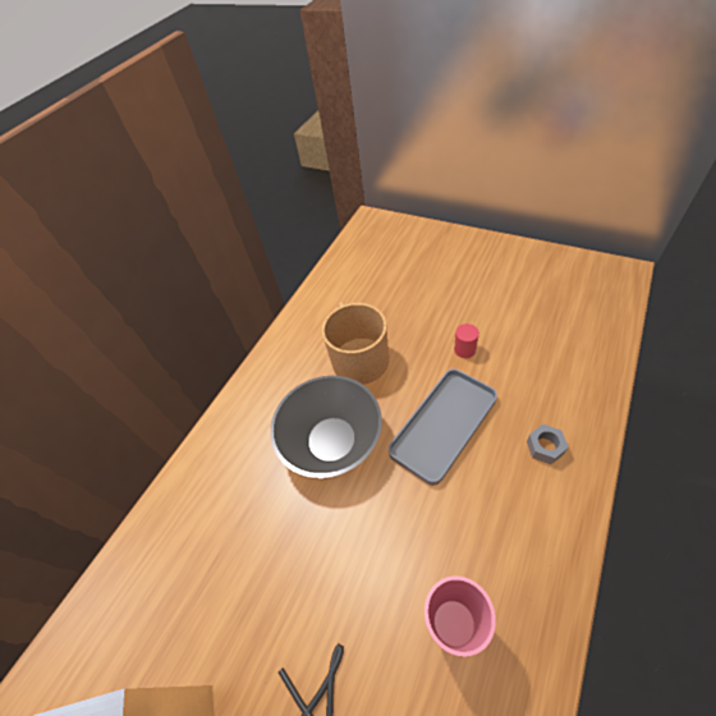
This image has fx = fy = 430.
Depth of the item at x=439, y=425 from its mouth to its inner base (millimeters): 12
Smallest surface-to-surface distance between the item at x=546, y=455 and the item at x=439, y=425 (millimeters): 57
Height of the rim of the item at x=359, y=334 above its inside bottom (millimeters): 75
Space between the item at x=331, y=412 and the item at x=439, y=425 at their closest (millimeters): 26
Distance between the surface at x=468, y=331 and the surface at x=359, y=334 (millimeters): 161
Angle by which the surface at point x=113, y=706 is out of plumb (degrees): 90
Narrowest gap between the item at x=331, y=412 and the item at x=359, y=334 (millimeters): 18
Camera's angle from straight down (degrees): 37
